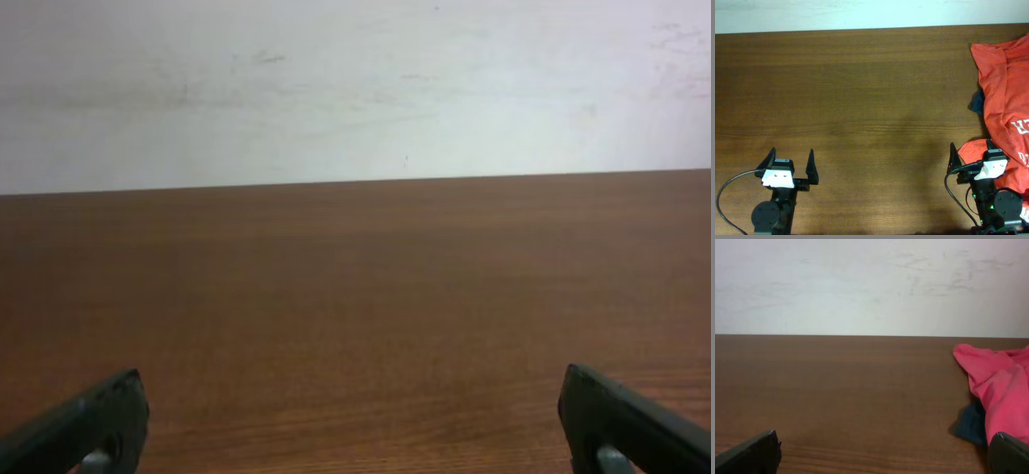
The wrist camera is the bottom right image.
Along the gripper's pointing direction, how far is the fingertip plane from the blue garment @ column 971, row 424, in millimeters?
~189 mm
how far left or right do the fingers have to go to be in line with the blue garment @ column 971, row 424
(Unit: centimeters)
right by 12.7 cm
